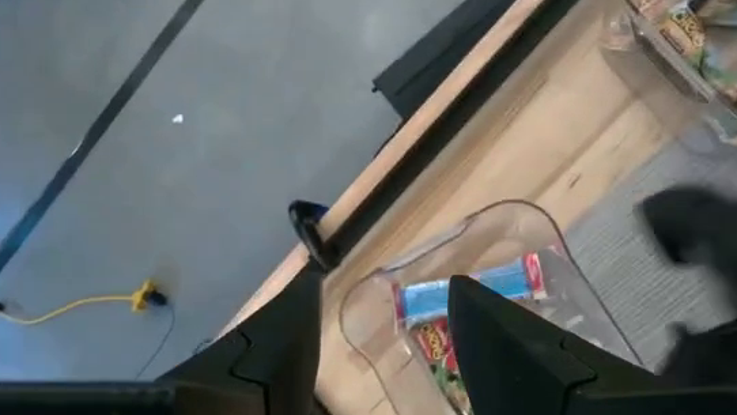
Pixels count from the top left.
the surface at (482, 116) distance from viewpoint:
0.4 metres
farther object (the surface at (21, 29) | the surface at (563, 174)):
The surface at (21, 29)
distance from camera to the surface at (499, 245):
0.4 metres
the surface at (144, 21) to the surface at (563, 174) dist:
1.8 metres
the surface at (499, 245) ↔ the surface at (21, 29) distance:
2.4 metres
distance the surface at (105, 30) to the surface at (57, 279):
1.0 metres
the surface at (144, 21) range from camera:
1.7 metres
